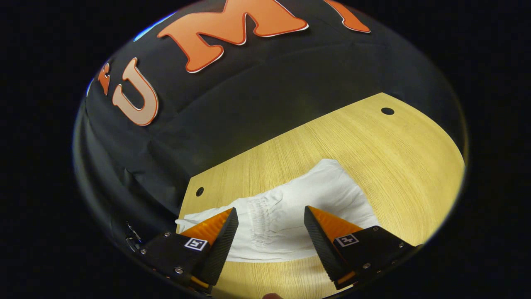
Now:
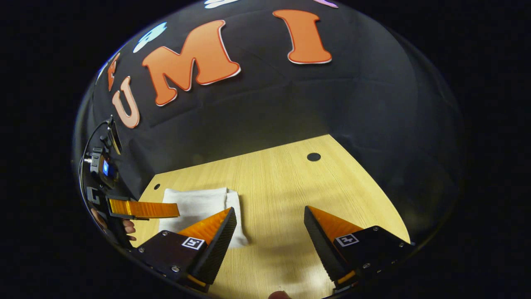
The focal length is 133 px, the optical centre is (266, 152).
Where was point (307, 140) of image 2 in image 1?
[367, 98]
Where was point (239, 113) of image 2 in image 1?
[312, 71]
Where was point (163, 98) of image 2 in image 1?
[200, 61]
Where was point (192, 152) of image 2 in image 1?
[247, 131]
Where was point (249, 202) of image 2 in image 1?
[363, 169]
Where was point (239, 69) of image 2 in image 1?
[307, 25]
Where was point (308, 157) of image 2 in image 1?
[383, 111]
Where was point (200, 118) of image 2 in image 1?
[261, 81]
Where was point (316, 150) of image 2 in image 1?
[385, 105]
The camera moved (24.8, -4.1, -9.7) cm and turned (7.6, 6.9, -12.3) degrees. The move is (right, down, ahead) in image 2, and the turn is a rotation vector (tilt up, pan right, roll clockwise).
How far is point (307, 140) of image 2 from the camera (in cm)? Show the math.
Match in image 1: (367, 98)
Lens distortion: too large to triangulate
Estimated depth: about 58.2 cm
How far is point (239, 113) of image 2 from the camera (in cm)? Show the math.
Match in image 1: (312, 71)
Lens distortion: too large to triangulate
Estimated depth: about 46.4 cm
